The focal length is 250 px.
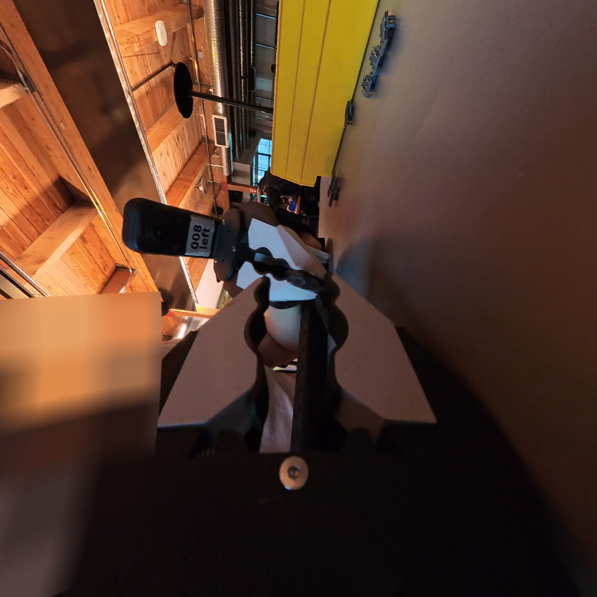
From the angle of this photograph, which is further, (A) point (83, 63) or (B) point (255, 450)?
(A) point (83, 63)

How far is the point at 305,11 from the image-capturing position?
0.265m

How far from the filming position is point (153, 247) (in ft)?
0.717

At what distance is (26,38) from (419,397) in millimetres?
3533

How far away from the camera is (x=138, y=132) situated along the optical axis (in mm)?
3130

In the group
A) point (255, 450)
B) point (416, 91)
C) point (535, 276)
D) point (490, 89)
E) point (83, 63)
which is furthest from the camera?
point (83, 63)

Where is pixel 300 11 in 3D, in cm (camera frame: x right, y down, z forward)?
(0.2, -30.4, 26.5)

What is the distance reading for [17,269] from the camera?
216.9 cm

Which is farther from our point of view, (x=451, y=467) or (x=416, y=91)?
(x=416, y=91)

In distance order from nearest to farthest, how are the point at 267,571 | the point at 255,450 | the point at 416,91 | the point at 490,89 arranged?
the point at 267,571
the point at 490,89
the point at 416,91
the point at 255,450

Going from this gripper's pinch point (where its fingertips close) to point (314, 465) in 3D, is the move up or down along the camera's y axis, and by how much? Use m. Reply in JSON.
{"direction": "down", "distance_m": 0.047}

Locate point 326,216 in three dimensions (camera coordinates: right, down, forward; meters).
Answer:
(0.048, -0.138, 0.421)

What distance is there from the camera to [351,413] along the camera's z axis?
0.225 ft

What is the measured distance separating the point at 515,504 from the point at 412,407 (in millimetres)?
24

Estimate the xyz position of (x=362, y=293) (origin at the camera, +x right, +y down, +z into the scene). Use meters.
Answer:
(0.047, -0.003, 0.183)

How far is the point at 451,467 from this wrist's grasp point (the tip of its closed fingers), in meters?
0.116

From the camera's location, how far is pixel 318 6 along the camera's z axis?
0.860 ft

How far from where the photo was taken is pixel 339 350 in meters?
0.084

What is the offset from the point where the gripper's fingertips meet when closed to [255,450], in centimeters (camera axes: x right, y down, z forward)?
(-5.5, 21.0, 17.2)

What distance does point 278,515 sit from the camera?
1.75 inches

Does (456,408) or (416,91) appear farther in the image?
(416,91)

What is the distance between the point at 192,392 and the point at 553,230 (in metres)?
0.098

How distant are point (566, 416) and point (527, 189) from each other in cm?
5.4

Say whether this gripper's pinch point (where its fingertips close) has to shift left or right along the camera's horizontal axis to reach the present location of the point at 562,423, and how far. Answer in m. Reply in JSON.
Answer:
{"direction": "right", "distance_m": 0.054}

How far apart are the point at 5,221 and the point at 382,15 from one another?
3.667 meters

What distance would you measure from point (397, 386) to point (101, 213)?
161.81 inches

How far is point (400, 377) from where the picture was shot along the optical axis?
0.246 ft
